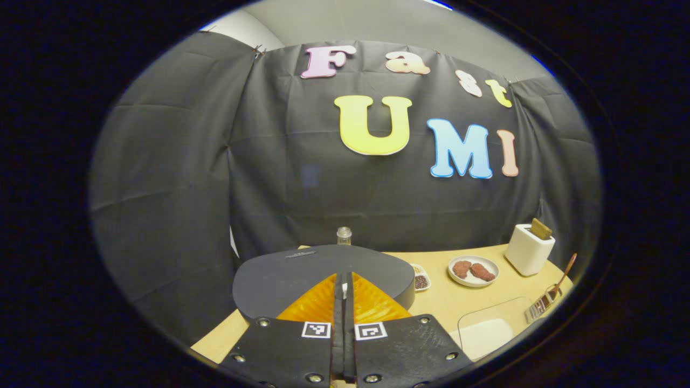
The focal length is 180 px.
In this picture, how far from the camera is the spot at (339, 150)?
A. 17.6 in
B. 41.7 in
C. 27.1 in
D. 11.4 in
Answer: C.
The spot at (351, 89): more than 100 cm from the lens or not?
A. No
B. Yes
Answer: A.
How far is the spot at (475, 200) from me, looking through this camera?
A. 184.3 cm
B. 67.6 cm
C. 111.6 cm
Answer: B.
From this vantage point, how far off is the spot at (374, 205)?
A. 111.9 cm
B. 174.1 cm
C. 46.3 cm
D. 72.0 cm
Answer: D.
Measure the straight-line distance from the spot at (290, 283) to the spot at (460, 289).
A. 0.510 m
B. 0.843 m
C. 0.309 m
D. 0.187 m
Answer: A.
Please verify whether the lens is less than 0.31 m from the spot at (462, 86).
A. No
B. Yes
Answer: A.
